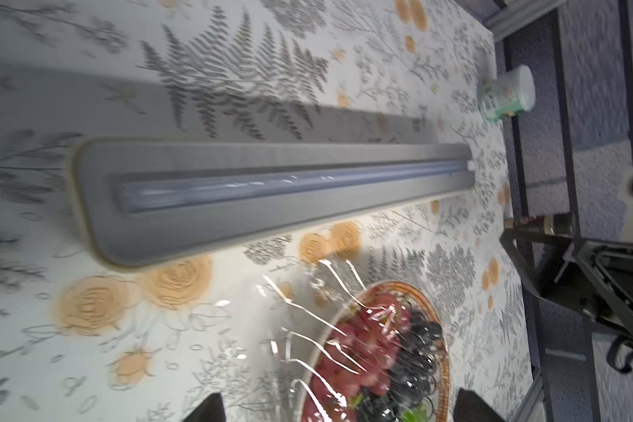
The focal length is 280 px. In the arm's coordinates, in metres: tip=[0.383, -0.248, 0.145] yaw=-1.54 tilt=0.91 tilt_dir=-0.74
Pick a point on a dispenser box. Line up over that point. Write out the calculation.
Dispenser box: at (272, 193)
Where the gripper would land: (215, 347)
Gap right in the picture ≈ 0.005 m
Gap up in the picture ≈ 0.085 m
Picture right, in the arm's axes = (cos(yaw), sin(yaw)) = (cos(-1.54), sin(-1.54)) = (0.031, -1.000)
Picture up, in the arm's axes = (-sin(yaw), cos(yaw)) = (1.000, 0.031)
Move = gap right × picture right + gap up × picture up = 0.005 × (0.031, -1.000) + 0.085 × (1.000, 0.031) = (0.085, -0.002) m
New position = tip + move = (0.383, -0.248) + (0.085, -0.002) = (0.468, -0.250) m
Distance to move = √(0.085² + (-0.002)²) = 0.085 m
Lined up to begin with (within 0.02 m)? 0.085 ≥ 0.02, so no
